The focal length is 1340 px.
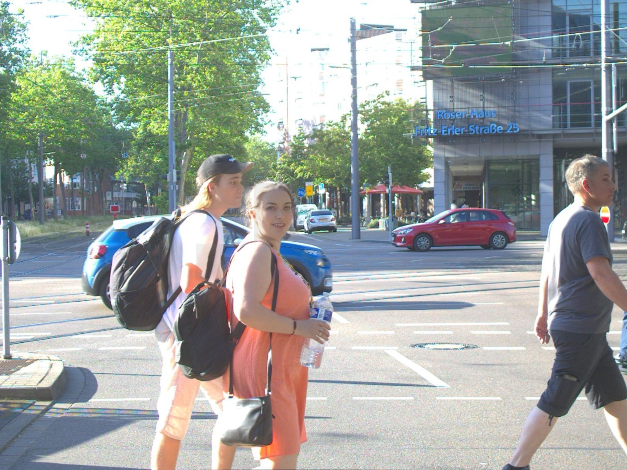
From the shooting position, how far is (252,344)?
5232 mm

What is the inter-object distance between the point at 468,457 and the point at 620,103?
5243 centimetres

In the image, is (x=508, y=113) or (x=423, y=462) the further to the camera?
(x=508, y=113)

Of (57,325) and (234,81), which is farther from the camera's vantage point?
(234,81)

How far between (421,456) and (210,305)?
3.42 meters

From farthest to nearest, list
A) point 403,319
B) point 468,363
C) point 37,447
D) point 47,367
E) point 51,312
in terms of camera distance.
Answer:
point 51,312 → point 403,319 → point 468,363 → point 47,367 → point 37,447

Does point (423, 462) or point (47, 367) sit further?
point (47, 367)

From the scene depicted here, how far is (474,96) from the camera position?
64.9m

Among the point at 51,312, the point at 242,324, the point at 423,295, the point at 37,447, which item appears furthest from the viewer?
the point at 423,295

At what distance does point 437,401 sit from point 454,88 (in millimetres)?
55269

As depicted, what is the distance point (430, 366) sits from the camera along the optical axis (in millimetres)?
13378

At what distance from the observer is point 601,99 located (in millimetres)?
63136

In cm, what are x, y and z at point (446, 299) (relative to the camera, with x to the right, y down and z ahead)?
(224, 107, 2251)

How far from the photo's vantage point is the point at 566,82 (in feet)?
208

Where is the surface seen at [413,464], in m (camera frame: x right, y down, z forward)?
(0.61, 1.39, 8.19)

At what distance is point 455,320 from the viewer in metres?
18.5

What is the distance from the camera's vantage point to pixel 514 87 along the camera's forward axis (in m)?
64.1

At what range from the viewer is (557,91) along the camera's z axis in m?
63.3

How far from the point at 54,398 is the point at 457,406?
320 centimetres

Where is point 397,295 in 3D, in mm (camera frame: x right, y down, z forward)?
(1504, 1069, 24093)

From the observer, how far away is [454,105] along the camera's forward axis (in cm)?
6521

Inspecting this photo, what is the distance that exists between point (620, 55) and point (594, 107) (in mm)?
3604

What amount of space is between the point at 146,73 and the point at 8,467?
205 feet
